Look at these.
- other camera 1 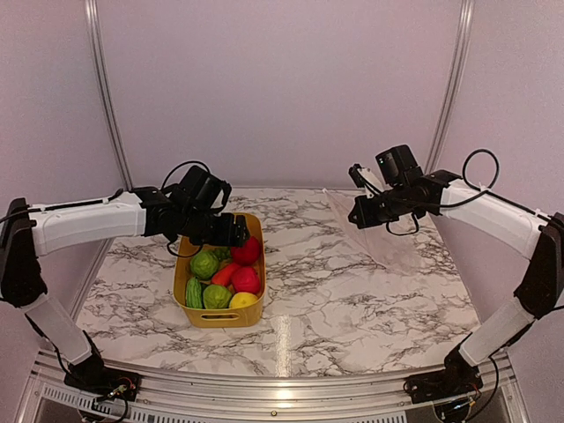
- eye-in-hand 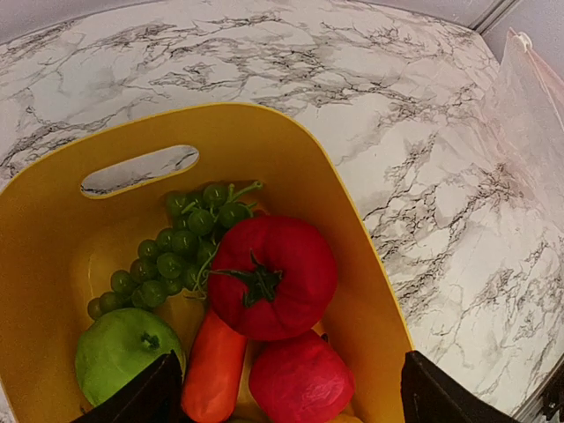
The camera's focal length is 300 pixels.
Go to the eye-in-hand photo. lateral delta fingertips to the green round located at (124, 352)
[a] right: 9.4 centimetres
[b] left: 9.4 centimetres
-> [b]
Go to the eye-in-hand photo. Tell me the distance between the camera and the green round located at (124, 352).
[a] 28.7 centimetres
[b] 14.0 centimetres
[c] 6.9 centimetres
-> [b]
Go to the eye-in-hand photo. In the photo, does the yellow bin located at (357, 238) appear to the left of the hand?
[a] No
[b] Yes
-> [a]
